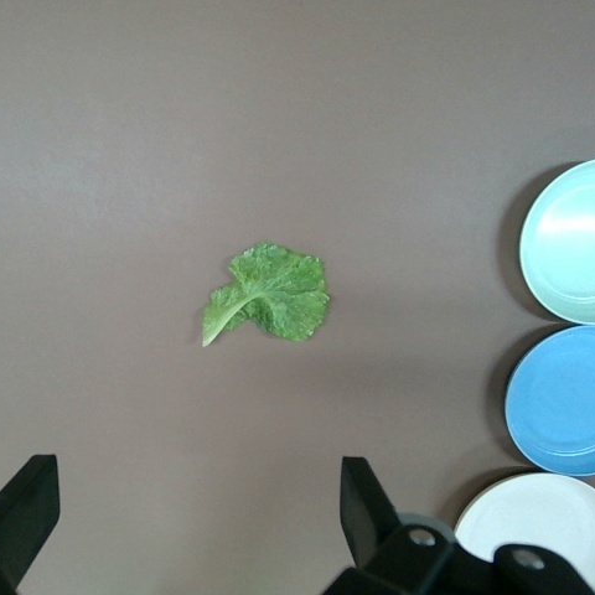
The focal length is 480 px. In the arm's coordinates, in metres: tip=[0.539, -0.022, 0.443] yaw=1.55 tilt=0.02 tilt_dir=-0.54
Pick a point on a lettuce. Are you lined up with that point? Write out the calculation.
Lettuce: at (277, 290)
Spot straight below the gripper: (225, 315)
Gap right in the image ≈ 0.063 m
Gap up in the image ≈ 0.029 m
Image right, in the arm's axes = (cos(yaw), sin(yaw)) = (cos(1.55), sin(1.55)) = (0.021, 1.000)
Image up, in the arm's axes = (-sin(yaw), cos(yaw)) = (-1.000, 0.021)
Move = gap right · image right + gap up · image up = 0.063 · (0.021, 1.000) + 0.029 · (-1.000, 0.021) = (-0.028, 0.064) m
Target = tip + move = (0.539, -0.022) + (-0.028, 0.064) = (0.511, 0.042) m
Length of the move = √((-0.028)² + 0.064²) = 0.070 m
Lined up (within 0.02 m)? 0.070 ≥ 0.02, so no
